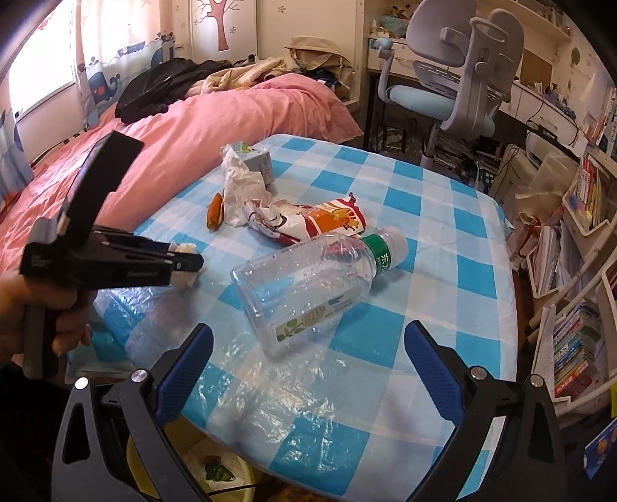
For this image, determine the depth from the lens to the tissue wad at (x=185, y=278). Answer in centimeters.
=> 21.2 cm
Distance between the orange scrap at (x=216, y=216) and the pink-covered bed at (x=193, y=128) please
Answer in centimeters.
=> 30.5 cm
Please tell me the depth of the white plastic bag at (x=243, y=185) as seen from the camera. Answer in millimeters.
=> 270 mm
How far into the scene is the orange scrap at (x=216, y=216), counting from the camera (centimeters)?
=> 27.6 cm
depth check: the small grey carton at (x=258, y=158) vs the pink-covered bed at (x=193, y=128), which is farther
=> The pink-covered bed
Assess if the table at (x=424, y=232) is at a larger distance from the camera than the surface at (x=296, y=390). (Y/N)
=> Y
